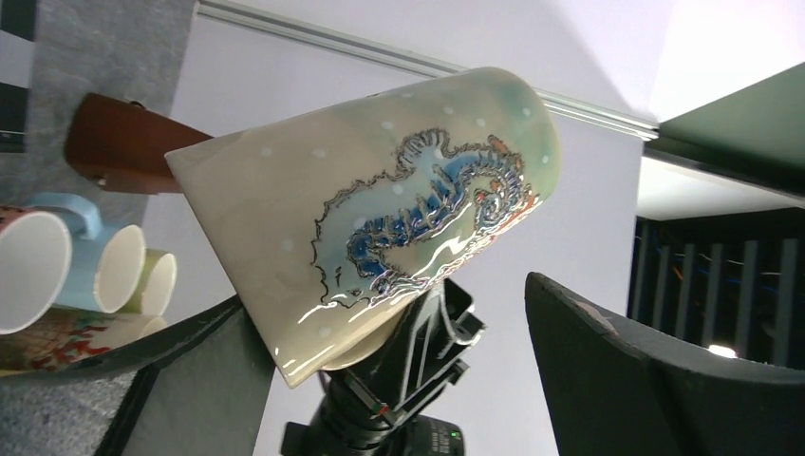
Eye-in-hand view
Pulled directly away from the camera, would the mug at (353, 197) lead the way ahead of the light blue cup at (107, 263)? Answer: No
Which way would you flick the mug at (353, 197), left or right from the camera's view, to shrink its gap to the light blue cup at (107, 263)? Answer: Left
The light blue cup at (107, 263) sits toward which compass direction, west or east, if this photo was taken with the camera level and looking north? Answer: West
